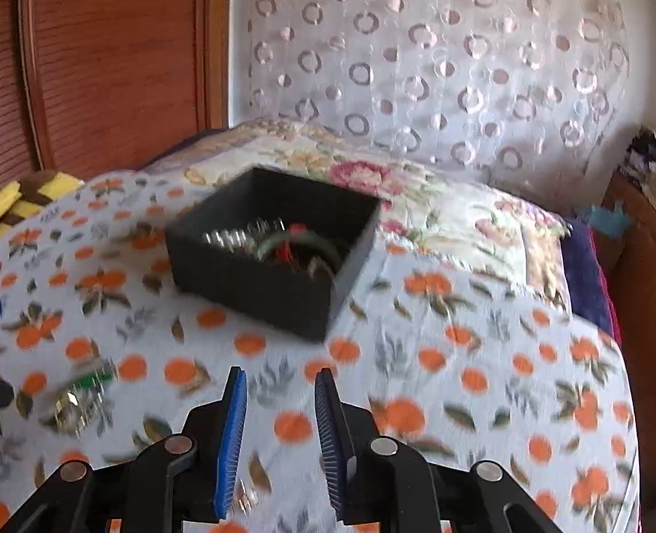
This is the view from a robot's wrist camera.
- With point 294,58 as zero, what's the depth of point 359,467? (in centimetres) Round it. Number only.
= -180
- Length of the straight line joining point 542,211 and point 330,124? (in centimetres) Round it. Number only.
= 137
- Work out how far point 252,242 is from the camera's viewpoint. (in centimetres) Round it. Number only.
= 27
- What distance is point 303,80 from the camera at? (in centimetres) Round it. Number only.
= 195
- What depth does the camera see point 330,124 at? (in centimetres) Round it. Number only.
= 206
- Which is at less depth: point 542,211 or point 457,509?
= point 457,509
